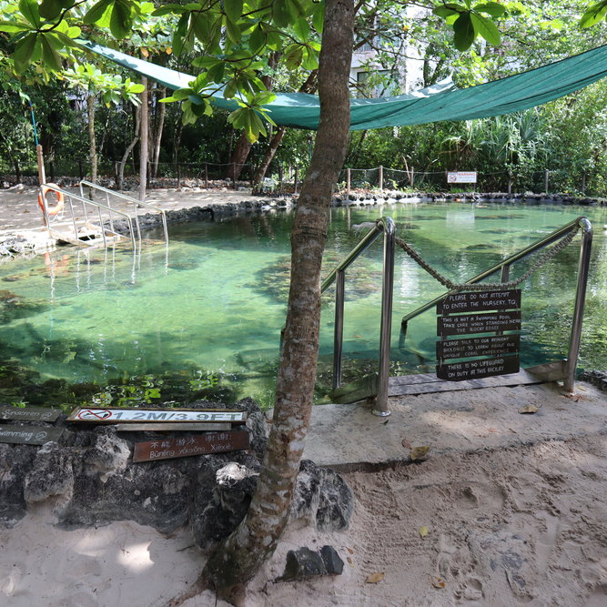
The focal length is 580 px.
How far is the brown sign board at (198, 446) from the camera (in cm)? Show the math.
Edges: (133, 453), (249, 438)
Real size: about 39.8 cm
Size in the image = sqrt((249 - 133)^2 + (453 - 438)^2) = 117 px
Distance from the camera = focal length * real size / size in the image = 580 * 39.8 / 117 = 197.3 cm
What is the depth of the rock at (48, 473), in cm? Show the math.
Edges: (48, 443), (48, 500)
Real size: about 18.1 cm
Size in the image = 500 - 443 = 57 px
Distance from the camera = focal length * real size / size in the image = 580 * 18.1 / 57 = 184.2 cm
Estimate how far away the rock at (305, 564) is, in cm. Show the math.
Edges: (282, 572), (326, 572)
Real size: about 11.8 cm
Size in the image = 326 - 282 = 44 px
Distance from the camera = focal length * real size / size in the image = 580 * 11.8 / 44 = 155.5 cm
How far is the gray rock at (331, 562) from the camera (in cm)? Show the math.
Edges: (327, 545), (337, 575)
Real size: about 8.8 cm
Size in the image = sqrt((337 - 327)^2 + (575 - 545)^2) = 32 px
Distance from the camera = focal length * real size / size in the image = 580 * 8.8 / 32 = 159.5 cm
